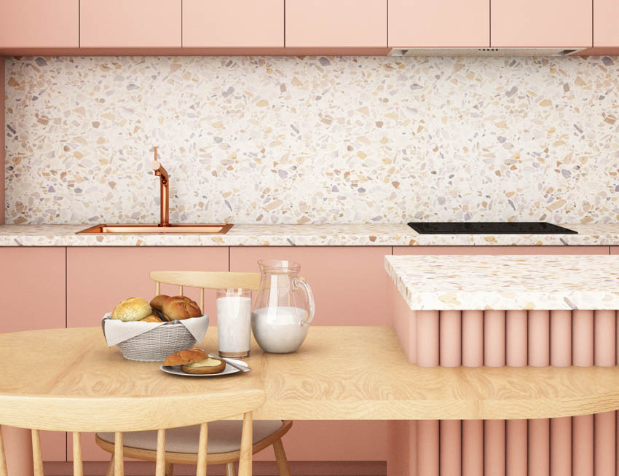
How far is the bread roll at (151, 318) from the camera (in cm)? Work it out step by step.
Edges: (139, 320), (163, 321)
Real span ≈ 4.7 cm
Span in pixels = √((163 − 139)² + (321 − 320)²) = 24 px
Focal length ≈ 700 px
Distance from the camera = focal length × real span / span in pixels = 700 × 4.7 / 24 = 137.1 cm
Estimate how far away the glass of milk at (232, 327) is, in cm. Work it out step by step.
Edges: (234, 289), (234, 357)
Real span ≈ 13.5 cm
Span in pixels = 357 − 289 = 68 px
Distance from the camera = focal length × real span / span in pixels = 700 × 13.5 / 68 = 139.0 cm
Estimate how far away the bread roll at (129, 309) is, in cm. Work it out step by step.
Edges: (111, 313), (152, 309)
Real span ≈ 8.0 cm
Span in pixels = √((152 − 111)² + (313 − 309)²) = 41 px
Distance from the camera = focal length × real span / span in pixels = 700 × 8.0 / 41 = 136.6 cm
